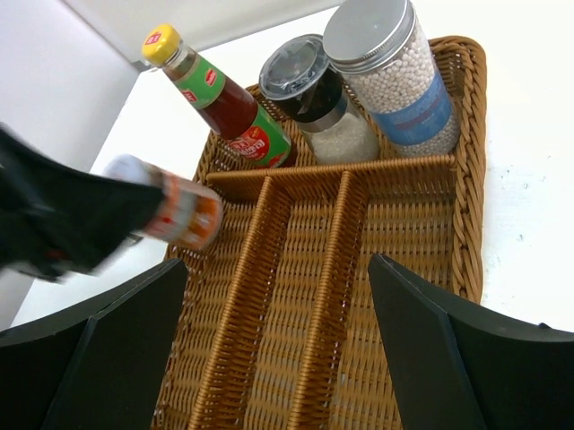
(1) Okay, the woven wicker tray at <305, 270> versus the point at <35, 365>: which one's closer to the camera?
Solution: It's the point at <35, 365>.
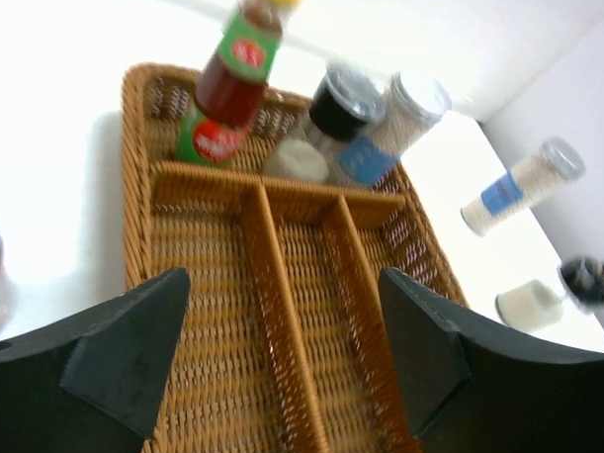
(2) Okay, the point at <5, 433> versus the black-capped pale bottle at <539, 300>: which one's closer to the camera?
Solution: It's the point at <5, 433>.
